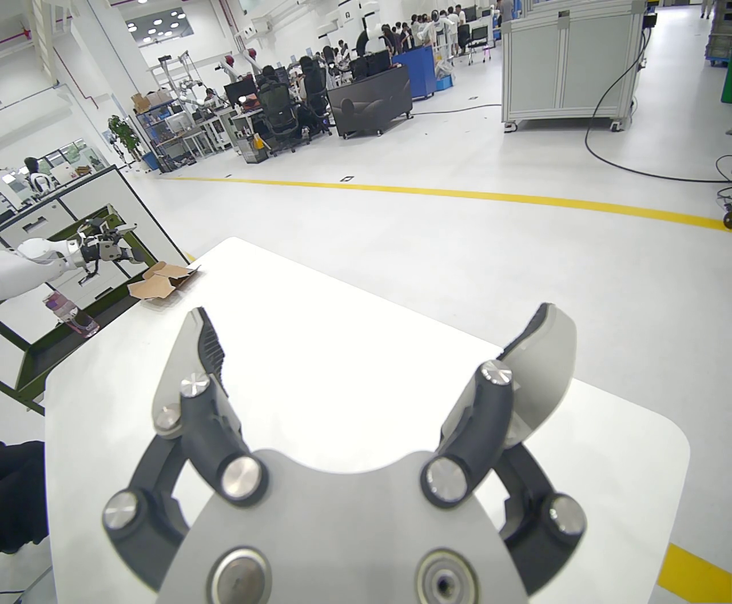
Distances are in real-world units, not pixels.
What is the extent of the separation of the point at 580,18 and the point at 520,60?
0.460m

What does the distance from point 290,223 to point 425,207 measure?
1.110 m

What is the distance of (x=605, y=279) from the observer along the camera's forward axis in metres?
1.076

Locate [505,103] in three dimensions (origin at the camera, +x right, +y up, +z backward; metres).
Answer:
(1.278, 1.615, -2.309)

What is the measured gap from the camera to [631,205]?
4.479 ft

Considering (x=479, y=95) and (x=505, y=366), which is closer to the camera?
(x=505, y=366)

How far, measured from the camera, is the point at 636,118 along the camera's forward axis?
2162mm

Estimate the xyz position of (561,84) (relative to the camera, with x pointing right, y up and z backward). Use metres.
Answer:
(1.597, 1.601, -2.010)

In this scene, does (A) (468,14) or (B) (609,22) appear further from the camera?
(A) (468,14)

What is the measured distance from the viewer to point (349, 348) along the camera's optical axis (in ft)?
1.360

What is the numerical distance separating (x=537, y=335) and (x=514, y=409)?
23 millimetres

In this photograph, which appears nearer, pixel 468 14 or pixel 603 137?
pixel 603 137

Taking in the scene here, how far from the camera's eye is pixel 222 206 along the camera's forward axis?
2.917 meters

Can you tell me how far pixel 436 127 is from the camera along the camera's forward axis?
3.306m

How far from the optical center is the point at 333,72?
3.888 meters

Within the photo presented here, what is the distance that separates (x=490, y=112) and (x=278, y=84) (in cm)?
261.5

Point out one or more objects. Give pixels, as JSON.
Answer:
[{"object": "pink bottle", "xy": [63, 309]}]

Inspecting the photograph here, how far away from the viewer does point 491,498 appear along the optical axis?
0.781ft
